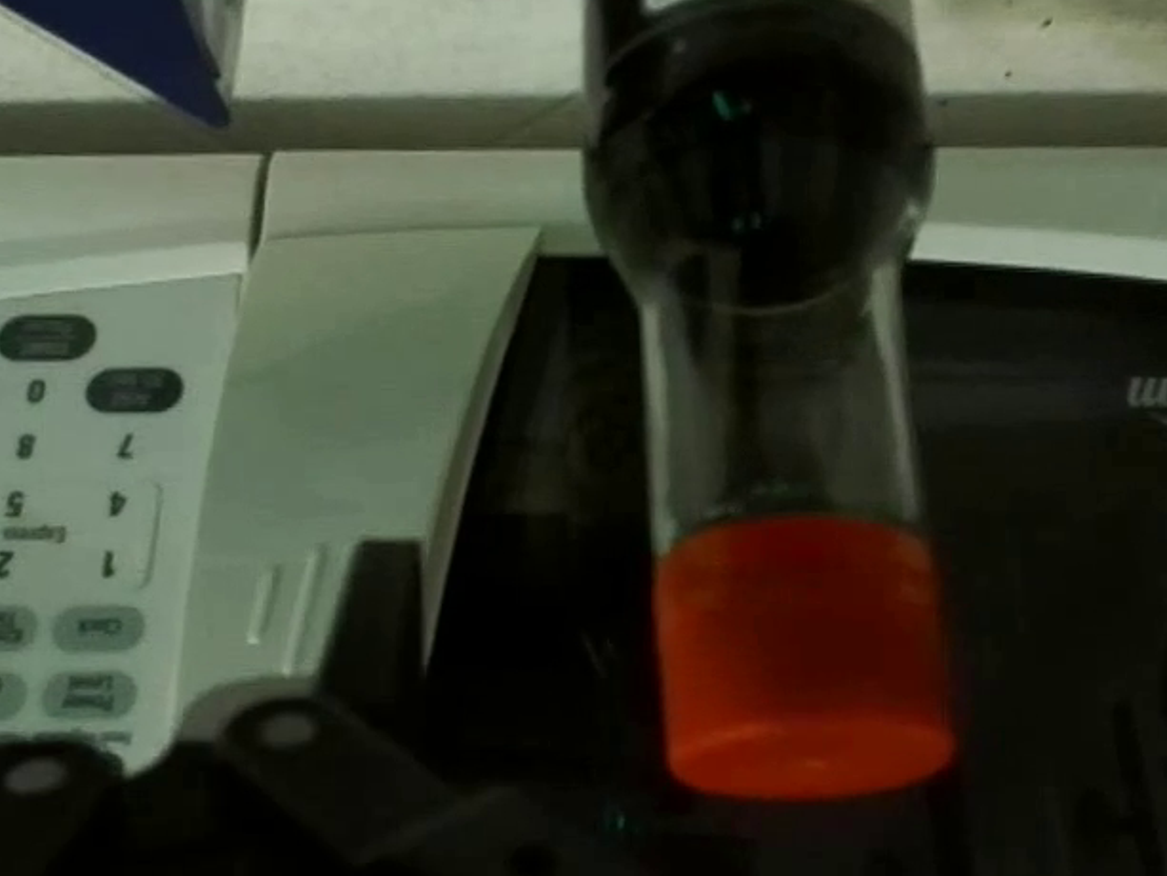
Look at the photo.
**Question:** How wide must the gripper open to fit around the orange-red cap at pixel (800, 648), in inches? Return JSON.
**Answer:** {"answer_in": 1.2}

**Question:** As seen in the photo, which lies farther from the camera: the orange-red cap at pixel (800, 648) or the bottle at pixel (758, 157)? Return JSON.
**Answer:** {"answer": "bottle"}

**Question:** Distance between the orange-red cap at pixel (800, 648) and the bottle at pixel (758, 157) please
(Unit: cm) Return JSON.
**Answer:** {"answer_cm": 6.4}

